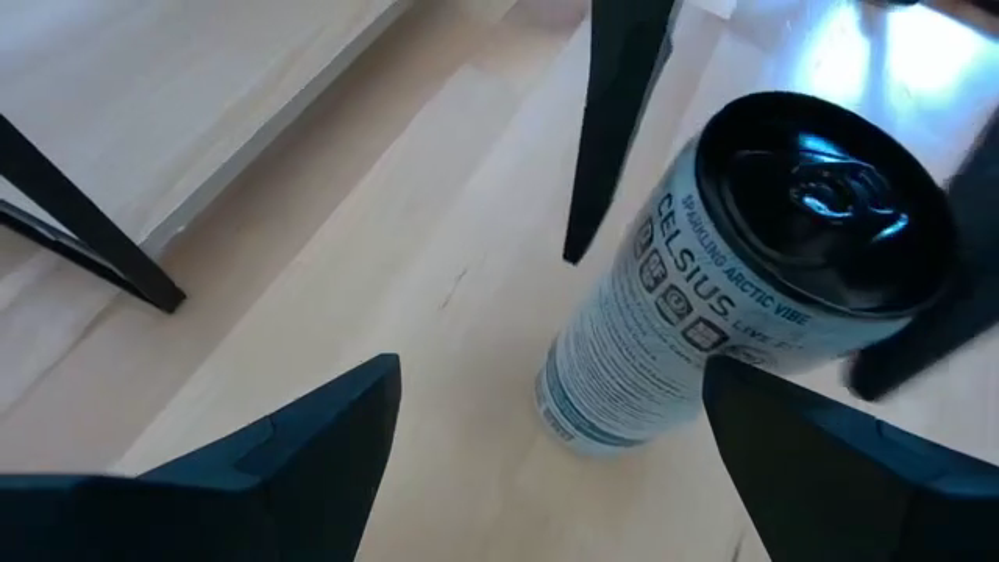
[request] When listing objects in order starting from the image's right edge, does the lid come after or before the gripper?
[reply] before
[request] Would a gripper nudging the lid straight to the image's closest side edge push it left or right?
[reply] right
